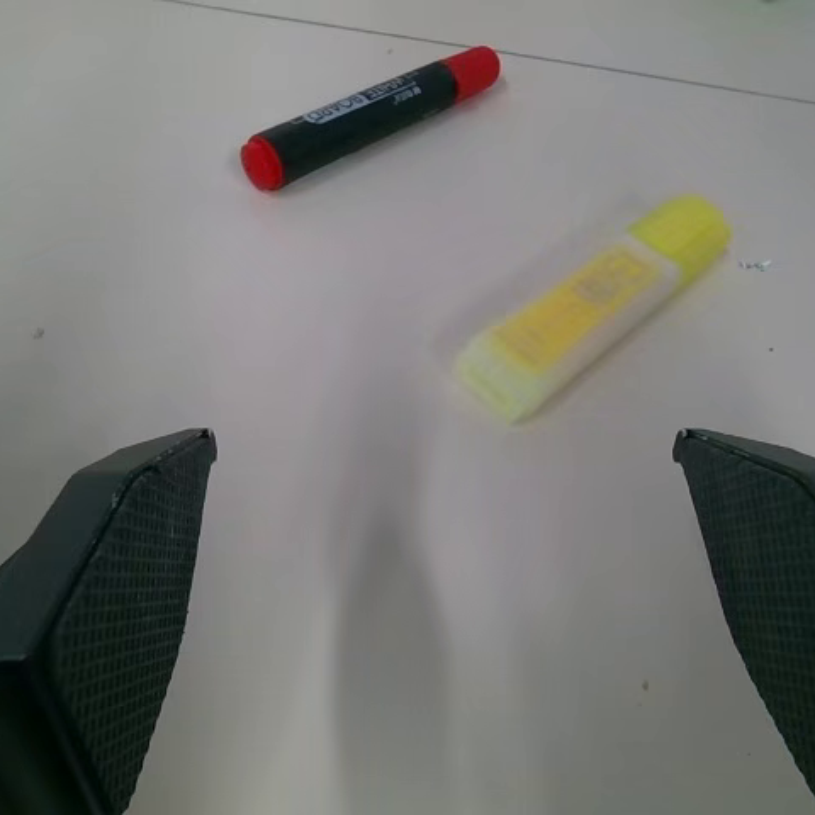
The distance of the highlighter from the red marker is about 106 mm.
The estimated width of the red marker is 17 mm.
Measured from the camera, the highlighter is 189 mm away.
